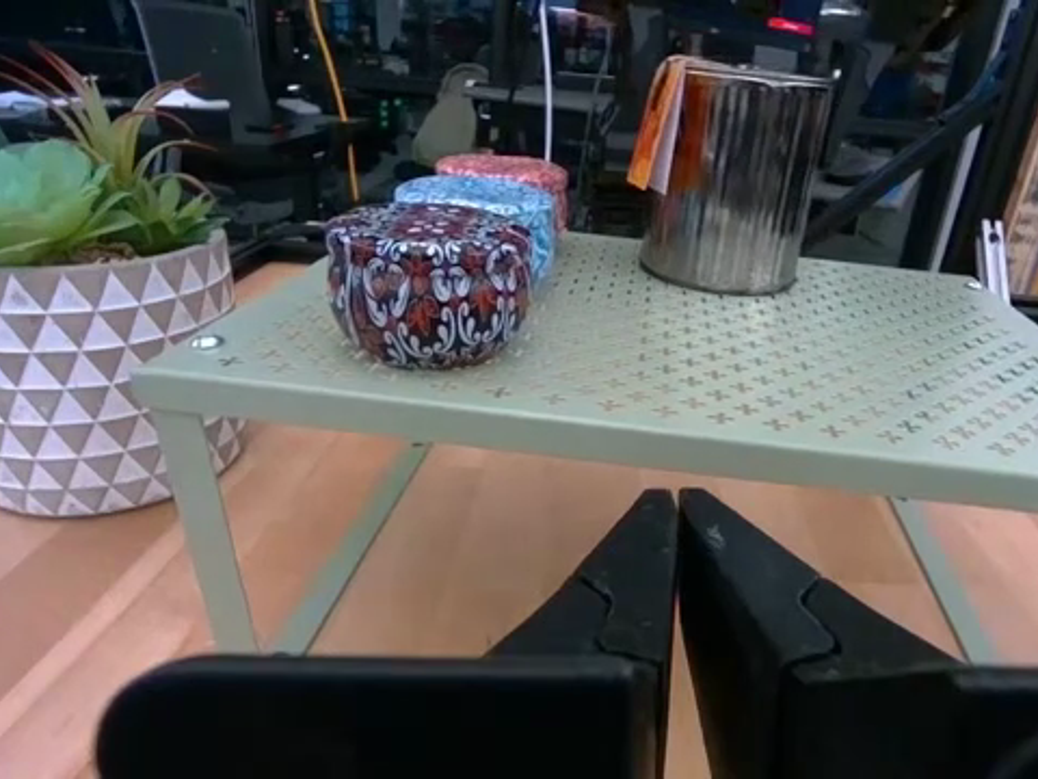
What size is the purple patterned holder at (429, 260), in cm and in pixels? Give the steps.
Actual size ≈ 5.5 cm
Edge pixels: (329, 286), (528, 286)
Size in the image = 528 - 329 = 199 px
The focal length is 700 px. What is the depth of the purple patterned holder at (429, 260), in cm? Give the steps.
Depth = focal length * actual size / size in the image = 700 * 5.5 / 199 = 19.3 cm
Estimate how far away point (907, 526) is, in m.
0.393
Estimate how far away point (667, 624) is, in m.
0.064
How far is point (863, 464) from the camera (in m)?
0.185
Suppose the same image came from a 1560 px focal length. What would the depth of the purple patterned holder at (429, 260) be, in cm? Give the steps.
Depth = focal length * actual size / size in the image = 1560 * 5.5 / 199 = 43.1 cm
